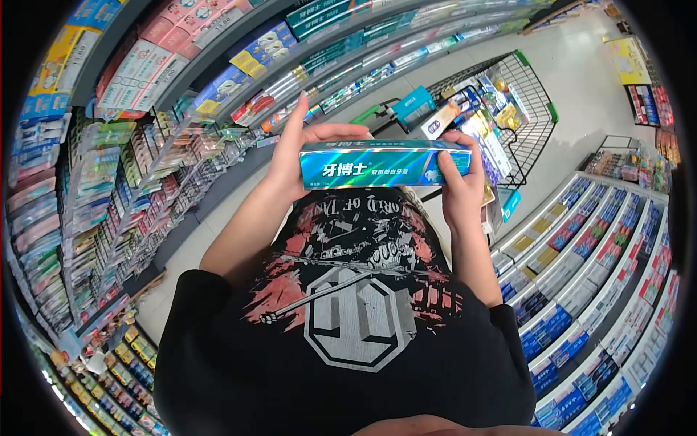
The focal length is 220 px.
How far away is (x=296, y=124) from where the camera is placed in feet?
0.814

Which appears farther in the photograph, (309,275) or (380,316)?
(309,275)

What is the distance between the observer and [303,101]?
24.3 cm

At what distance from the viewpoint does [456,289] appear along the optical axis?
23.2 centimetres

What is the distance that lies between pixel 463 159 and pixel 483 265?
0.561 ft

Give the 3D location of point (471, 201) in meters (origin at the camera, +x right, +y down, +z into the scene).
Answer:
(0.169, -0.025, 0.271)

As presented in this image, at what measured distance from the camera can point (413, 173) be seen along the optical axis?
0.280 meters

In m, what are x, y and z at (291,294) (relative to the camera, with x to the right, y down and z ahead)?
(-0.054, 0.072, 0.201)

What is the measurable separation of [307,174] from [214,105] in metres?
0.440

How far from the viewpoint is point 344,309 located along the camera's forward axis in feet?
0.652

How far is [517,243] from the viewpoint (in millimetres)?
1340

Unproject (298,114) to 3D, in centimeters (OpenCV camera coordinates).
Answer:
(-6.0, -12.8, 24.5)

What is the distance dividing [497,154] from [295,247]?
1.925ft

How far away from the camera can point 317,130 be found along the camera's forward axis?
0.952 feet

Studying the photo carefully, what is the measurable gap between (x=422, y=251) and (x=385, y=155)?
14.2 centimetres

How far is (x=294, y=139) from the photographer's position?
253mm

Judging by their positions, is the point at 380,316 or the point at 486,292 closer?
the point at 380,316

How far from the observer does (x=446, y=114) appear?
0.510 metres

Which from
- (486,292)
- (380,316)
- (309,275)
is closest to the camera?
(380,316)

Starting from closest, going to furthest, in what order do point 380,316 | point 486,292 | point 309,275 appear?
point 380,316
point 309,275
point 486,292

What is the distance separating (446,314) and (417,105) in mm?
506

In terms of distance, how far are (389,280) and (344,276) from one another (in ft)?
0.164
